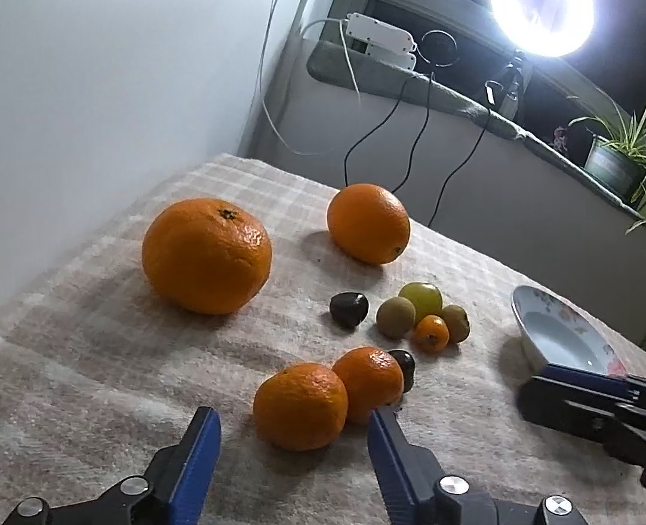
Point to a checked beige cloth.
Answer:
(75, 402)

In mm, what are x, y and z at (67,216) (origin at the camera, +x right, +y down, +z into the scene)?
(-179, -40, 215)

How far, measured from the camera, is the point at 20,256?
0.570ft

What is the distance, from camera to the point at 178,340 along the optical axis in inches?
6.94

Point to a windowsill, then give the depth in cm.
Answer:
(481, 103), 63.6 cm

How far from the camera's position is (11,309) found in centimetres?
15.3

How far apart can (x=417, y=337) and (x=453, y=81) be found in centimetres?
139.4

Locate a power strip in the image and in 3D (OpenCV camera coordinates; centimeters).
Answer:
(380, 34), at (11.4, -43.8, 59.8)

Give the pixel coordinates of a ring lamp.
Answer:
[541,2]

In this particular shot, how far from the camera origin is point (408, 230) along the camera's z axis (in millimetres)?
309

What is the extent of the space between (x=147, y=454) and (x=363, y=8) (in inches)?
59.33

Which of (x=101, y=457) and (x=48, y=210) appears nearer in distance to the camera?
(x=101, y=457)

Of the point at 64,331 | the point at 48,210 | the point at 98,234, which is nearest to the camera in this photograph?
the point at 64,331

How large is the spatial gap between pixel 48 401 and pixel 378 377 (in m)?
0.153

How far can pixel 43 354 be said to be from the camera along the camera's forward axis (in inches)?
5.41

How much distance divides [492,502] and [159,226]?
0.188m

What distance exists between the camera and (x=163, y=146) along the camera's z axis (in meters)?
0.331

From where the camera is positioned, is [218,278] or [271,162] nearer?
[218,278]

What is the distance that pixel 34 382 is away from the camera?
0.124 metres

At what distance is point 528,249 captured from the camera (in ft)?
2.359

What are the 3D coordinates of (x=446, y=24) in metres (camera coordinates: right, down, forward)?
(0.487, -0.942, 1.154)

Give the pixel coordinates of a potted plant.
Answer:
(618, 154)
